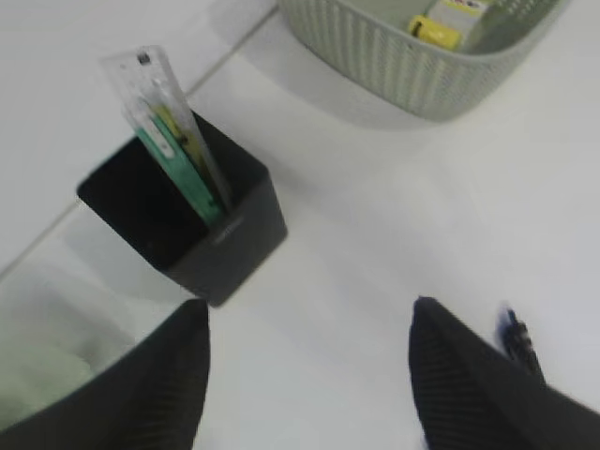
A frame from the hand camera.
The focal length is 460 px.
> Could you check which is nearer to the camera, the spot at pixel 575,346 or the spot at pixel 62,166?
The spot at pixel 575,346
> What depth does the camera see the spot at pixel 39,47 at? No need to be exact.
Roughly 42 cm
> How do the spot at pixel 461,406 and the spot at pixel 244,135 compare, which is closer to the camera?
The spot at pixel 461,406
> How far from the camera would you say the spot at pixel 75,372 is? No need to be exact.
Roughly 26 cm
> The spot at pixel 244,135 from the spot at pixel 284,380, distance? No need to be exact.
Roughly 19 cm
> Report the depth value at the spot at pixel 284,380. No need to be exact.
Roughly 29 cm
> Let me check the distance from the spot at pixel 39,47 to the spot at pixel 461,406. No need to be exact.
Roughly 46 cm
